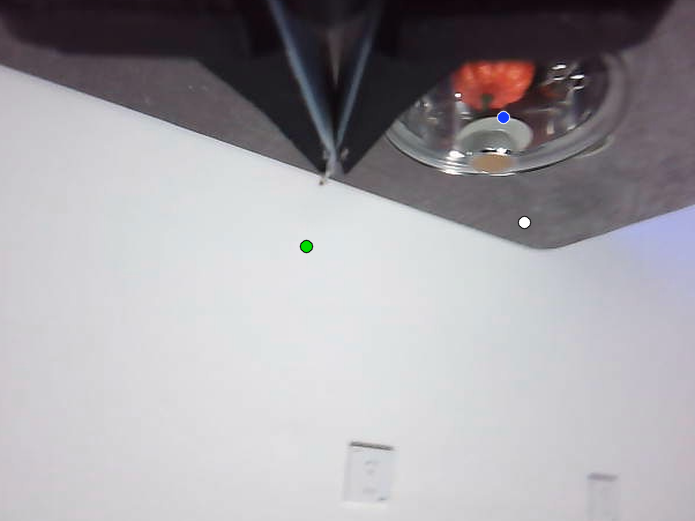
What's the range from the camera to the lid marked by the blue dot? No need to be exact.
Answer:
About 49 centimetres
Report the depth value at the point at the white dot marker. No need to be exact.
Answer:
About 106 centimetres
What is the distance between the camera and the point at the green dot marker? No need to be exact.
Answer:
About 92 centimetres
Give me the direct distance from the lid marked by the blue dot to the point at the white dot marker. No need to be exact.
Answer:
About 61 centimetres
